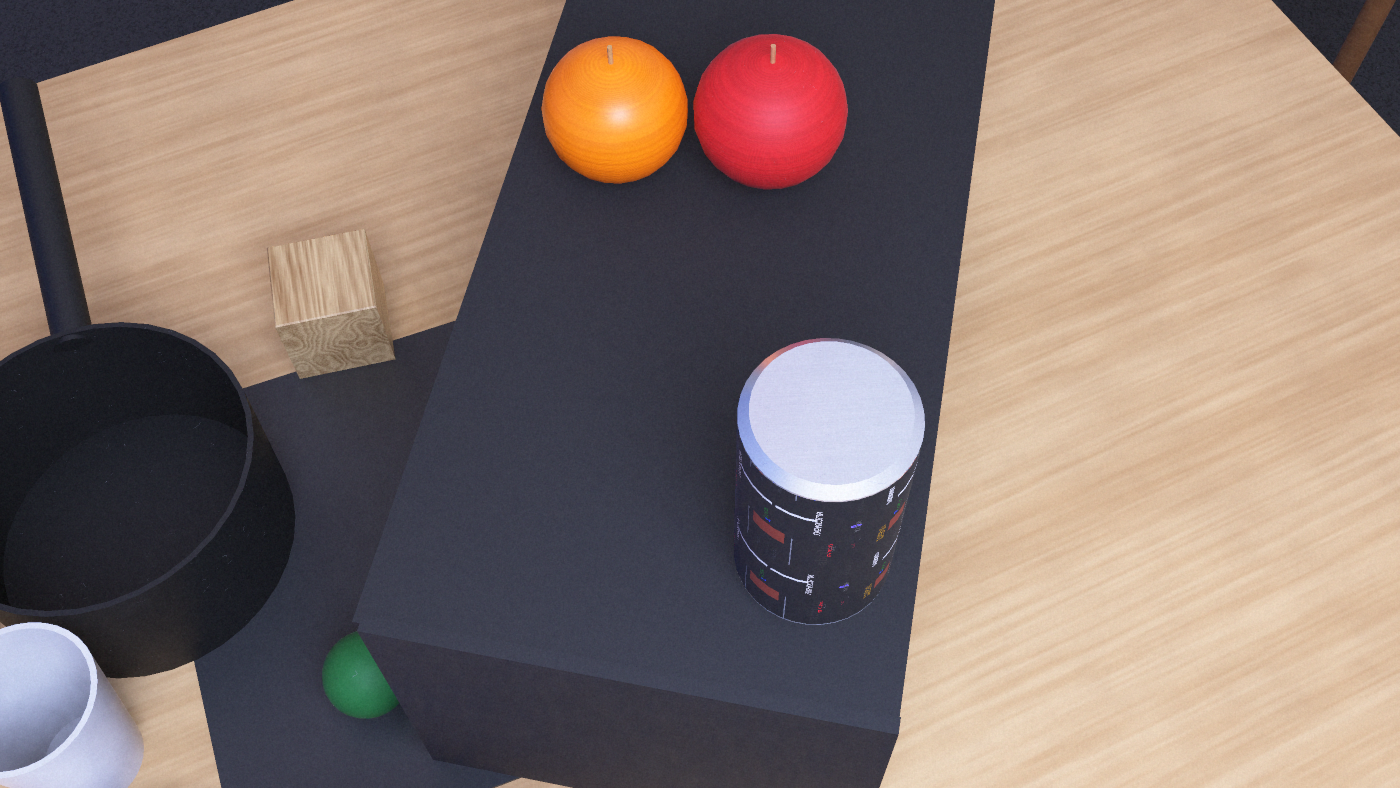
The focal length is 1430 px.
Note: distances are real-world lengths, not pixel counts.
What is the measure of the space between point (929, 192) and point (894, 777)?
11.85 inches

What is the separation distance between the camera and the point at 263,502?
2.473 feet

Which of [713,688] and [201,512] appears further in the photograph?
[201,512]

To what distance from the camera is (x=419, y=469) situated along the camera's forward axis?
2.057 feet

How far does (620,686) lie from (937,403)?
0.190 metres

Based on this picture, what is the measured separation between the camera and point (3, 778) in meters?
0.649

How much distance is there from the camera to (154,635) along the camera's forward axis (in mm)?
733

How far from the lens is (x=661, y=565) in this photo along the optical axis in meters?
0.602

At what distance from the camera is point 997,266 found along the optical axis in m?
0.906

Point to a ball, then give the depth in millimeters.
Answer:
(356,680), 724 millimeters

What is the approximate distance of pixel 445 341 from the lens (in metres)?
0.879

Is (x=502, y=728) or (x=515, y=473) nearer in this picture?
(x=515, y=473)

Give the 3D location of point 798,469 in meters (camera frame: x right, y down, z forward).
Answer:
(0.034, 0.026, 0.488)

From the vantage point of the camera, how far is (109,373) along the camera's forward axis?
807 mm

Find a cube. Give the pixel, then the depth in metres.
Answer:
(330, 303), 0.823 metres

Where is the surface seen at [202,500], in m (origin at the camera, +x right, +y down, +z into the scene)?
(-0.286, 0.061, 0.820)

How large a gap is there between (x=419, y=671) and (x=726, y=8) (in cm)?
38.4

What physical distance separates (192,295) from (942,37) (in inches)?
19.21

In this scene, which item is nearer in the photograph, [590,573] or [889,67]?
[590,573]
